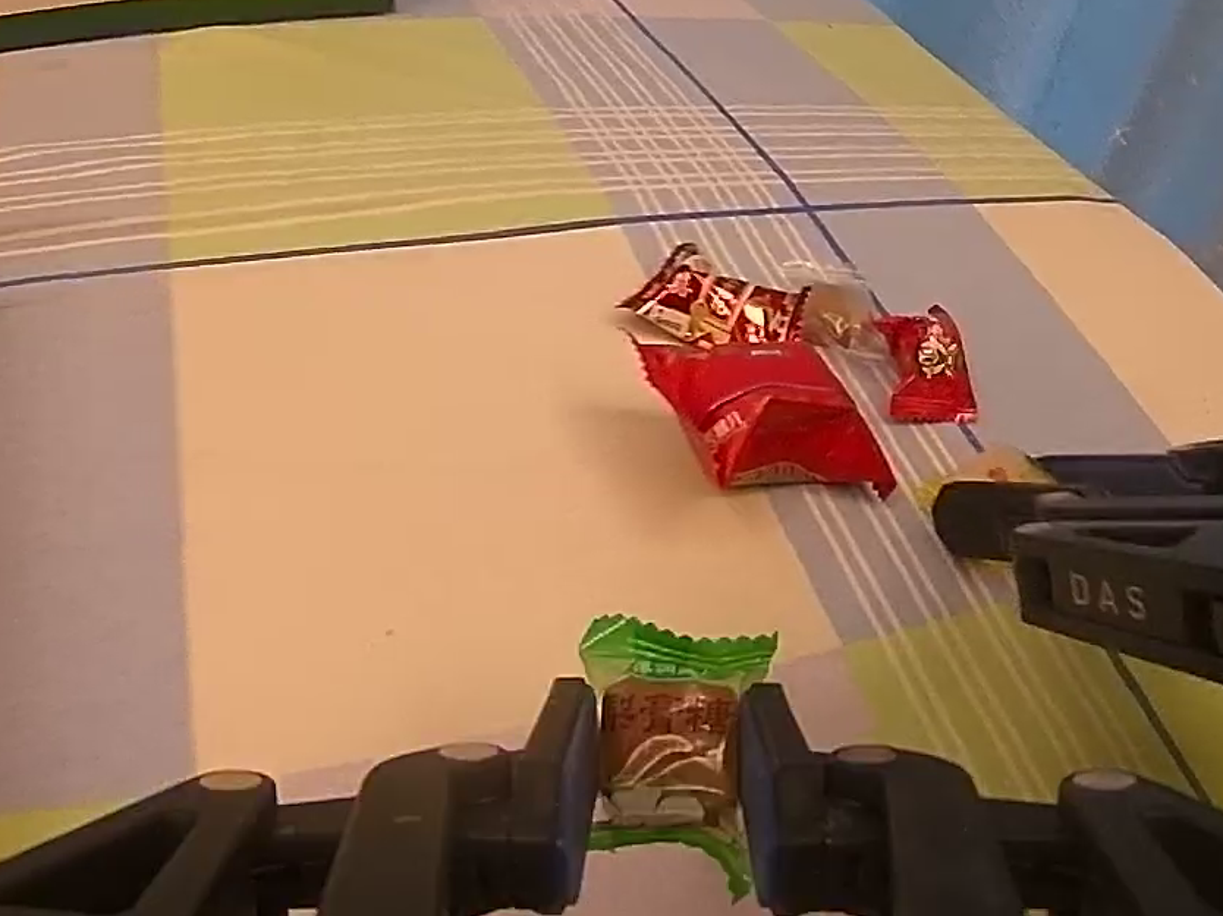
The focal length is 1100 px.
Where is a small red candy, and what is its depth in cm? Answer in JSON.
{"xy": [763, 415], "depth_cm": 26.2}
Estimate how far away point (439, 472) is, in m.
0.267
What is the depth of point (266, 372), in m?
0.280
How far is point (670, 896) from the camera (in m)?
0.199
